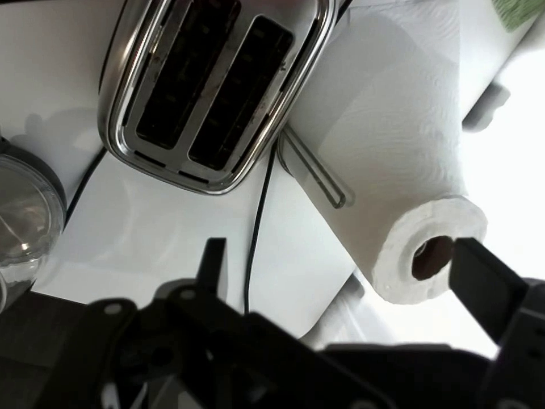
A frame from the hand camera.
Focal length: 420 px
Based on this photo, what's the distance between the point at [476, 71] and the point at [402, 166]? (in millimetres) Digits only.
360

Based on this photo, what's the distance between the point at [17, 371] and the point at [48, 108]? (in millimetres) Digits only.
835

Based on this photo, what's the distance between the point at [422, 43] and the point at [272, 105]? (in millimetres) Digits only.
291

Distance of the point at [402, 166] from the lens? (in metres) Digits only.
0.37

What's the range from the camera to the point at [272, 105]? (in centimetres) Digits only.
37

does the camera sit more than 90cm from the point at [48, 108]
nope

